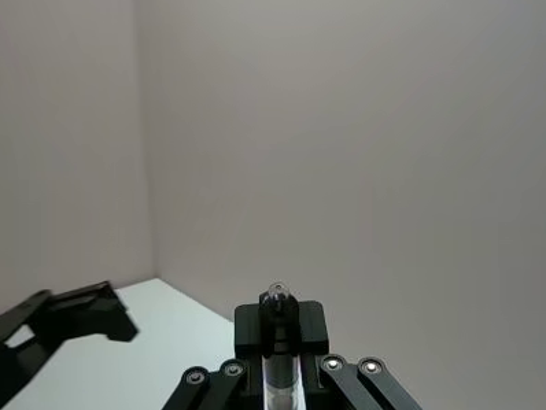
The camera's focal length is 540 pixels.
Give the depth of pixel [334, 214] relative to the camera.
About 64.2 centimeters.
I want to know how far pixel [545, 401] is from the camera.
About 48.7 centimeters.
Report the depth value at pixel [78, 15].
About 83.1 centimeters.
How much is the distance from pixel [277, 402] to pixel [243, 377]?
About 2.5 centimeters.
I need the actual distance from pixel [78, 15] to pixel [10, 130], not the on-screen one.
About 21.0 centimeters.
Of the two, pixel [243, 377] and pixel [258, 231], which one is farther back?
Pixel [258, 231].
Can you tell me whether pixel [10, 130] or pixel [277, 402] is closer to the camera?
Pixel [277, 402].
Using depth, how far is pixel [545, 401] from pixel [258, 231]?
About 40.4 centimeters.
